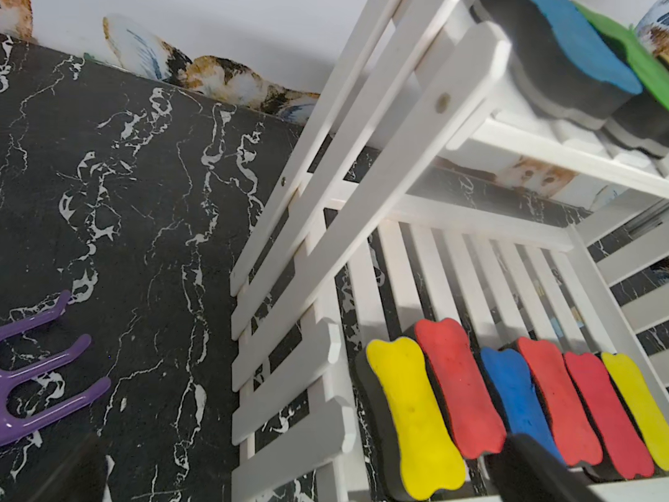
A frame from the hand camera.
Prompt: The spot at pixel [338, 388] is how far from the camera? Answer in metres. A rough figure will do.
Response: 0.21 metres.

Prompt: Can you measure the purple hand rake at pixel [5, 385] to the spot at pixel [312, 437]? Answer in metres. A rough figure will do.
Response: 0.21 metres.

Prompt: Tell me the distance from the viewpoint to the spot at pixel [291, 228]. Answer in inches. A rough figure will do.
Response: 10 inches.

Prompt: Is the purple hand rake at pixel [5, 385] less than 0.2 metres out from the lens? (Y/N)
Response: N.

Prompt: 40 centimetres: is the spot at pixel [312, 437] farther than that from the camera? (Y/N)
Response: N.

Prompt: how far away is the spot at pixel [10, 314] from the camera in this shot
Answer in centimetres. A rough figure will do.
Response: 29 centimetres.

